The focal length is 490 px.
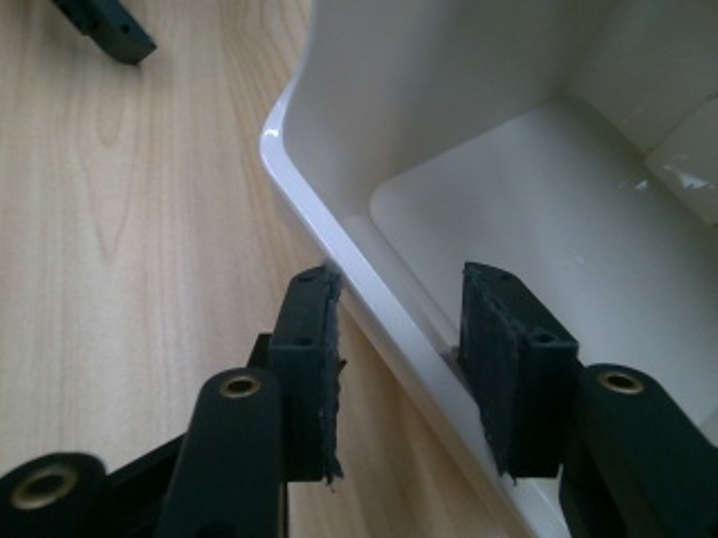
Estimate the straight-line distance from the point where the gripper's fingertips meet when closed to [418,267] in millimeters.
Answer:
68

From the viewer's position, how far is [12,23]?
0.680 ft

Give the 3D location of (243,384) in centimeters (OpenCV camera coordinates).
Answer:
(-1.6, 1.6, 6.9)

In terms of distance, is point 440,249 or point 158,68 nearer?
point 440,249

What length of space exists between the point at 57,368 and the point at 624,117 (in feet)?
0.776

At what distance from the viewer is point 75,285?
16.1 centimetres

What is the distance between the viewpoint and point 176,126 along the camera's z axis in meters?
0.193

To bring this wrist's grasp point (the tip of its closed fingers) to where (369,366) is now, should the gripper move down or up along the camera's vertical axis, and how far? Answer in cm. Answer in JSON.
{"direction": "down", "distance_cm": 2.5}

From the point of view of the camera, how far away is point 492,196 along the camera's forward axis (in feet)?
0.642

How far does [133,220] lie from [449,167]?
123 mm

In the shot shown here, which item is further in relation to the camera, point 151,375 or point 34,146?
point 34,146

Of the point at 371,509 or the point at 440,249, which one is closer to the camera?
the point at 371,509

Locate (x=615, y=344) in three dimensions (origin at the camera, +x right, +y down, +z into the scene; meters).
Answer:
(0.093, 0.027, 0.175)

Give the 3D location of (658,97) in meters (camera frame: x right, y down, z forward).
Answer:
(0.121, -0.069, 0.196)

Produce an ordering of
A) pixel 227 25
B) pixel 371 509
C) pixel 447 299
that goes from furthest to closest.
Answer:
pixel 227 25
pixel 447 299
pixel 371 509

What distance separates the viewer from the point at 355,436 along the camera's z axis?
0.150 m

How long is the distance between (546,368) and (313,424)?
3.5cm

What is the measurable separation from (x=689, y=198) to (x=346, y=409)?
16.7cm

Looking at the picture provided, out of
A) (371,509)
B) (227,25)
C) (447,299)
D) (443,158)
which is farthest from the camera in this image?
(227,25)

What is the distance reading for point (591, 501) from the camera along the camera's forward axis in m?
0.067

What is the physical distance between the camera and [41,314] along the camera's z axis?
6.12 inches

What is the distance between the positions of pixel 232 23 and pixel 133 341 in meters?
0.152

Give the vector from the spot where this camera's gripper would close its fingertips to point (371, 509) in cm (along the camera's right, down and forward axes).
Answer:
(-0.5, 6.4, 2.9)

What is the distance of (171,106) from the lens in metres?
0.198

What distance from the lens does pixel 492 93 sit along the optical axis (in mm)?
191

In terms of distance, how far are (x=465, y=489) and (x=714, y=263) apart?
137 mm

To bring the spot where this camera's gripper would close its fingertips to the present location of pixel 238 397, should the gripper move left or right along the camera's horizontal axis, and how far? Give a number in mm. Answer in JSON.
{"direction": "left", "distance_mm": 25}
